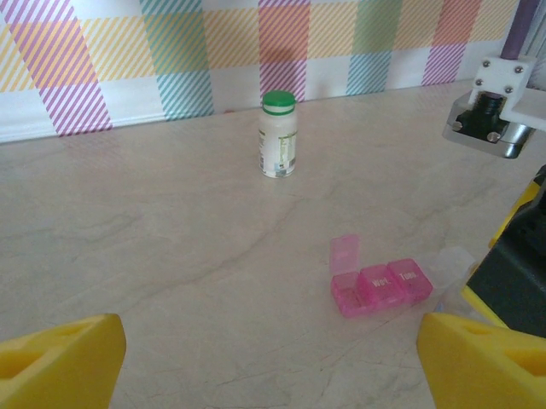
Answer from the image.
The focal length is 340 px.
Operator: Sorting by position in the frame with the lowest in the image listed first, which of the bottle at (278, 136) or the strip at (380, 285) comes first?
Robot: the strip
Operator: Does nudging the strip at (380, 285) on its left side, as the camera sees it, move it closer or farther, relative to the bottle at (278, 136)?
Robot: farther
